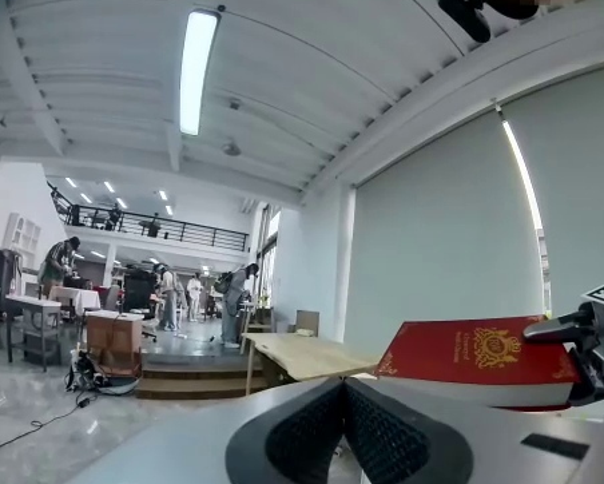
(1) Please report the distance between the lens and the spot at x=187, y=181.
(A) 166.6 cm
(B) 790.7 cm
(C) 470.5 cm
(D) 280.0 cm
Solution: (D) 280.0 cm
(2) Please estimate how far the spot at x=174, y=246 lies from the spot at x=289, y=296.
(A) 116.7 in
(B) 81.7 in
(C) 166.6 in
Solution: (A) 116.7 in
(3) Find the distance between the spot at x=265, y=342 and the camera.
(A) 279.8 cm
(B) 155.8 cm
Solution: (B) 155.8 cm
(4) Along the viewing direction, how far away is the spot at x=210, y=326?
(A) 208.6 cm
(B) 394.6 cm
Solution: (B) 394.6 cm
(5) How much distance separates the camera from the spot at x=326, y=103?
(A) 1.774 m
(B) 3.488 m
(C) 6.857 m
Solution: (A) 1.774 m
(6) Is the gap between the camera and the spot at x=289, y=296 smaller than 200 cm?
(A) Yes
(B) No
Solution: (B) No
